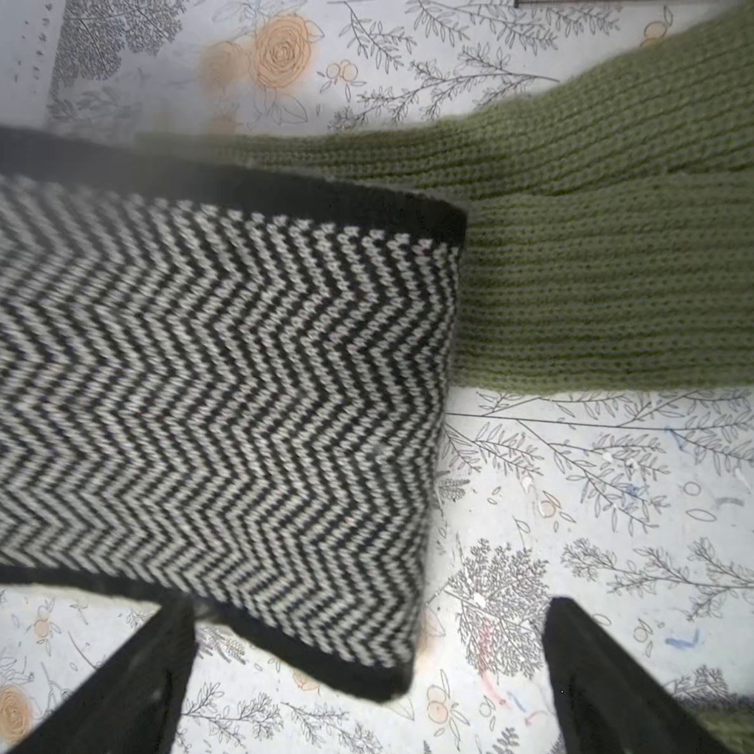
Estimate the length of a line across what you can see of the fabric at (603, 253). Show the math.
Actual span ≈ 14.2 cm
Endpoints: (595, 68), (610, 388)
Apparent span = √((610 − 595)² + (388 − 68)²) = 320 px
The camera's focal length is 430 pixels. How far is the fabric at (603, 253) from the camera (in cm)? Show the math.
Depth = focal length × actual span / apparent span = 430 × 14.2 / 320 = 19.1 cm
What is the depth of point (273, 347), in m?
0.18
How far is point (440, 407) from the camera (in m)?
0.20
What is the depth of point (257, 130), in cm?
25.8
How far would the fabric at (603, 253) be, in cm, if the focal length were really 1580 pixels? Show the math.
Depth = focal length × actual span / apparent span = 1580 × 14.2 / 320 = 70.1 cm
